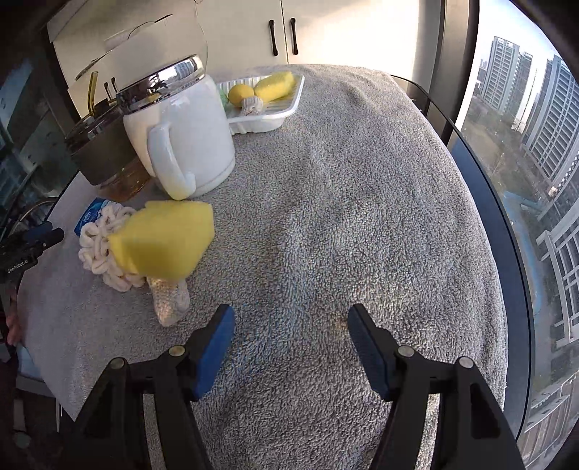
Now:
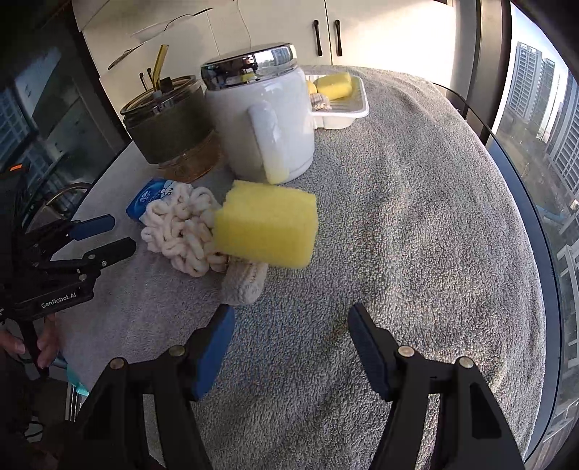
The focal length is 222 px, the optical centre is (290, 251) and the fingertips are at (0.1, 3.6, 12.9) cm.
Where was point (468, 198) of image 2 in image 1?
[405, 192]
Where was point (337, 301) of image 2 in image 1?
[235, 314]
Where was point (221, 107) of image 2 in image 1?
[133, 130]
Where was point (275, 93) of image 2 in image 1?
[183, 108]
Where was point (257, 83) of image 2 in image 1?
[164, 101]
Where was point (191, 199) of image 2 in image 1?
[116, 219]
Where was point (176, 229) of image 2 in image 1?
[103, 249]
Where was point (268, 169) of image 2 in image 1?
[167, 187]
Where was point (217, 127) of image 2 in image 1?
[136, 148]
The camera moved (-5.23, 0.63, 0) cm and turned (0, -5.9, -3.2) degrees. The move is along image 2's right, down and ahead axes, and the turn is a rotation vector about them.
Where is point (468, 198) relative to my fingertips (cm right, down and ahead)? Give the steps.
Match in image 1: (405, 192)
Lens distortion: too large to triangulate
Depth by eye ≈ 15.9 cm
Right of the camera ≈ 17.3 cm
Down from the camera ≈ -5.1 cm
Offset = (right, down, depth) − fingertips = (17.3, -5.1, 15.9) − (0.1, 3.6, 12.9) = (17.2, -8.7, 3.0) cm
Between the fingers? no
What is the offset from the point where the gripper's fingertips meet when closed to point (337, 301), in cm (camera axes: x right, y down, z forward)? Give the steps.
Match in image 1: (235, 314)
Lens distortion: small
With the camera's turn undone = (235, 314) rotated by (0, 5.9, 3.2) degrees = (255, 310)
Parallax in x = 255 − 337 = -82 px
Pixels from centre = 255 − 290 = -35 px
Depth = (focal length × move right − pixels from centre × move ahead) / parallax = (222 × (-5.23) − (-35) × 0) / (-82) = (-1161.06 − 0) / (-82) = -1161.06 / (-82) = 14.2 cm
Right of the camera ≈ 3.1 cm
Down from the camera ≈ 3.3 cm
Offset = (right, down, depth) − fingertips = (3.1, 3.3, 14.2) − (0.1, 3.6, 12.9) = (3.0, -0.3, 1.3) cm
Between the fingers? maybe
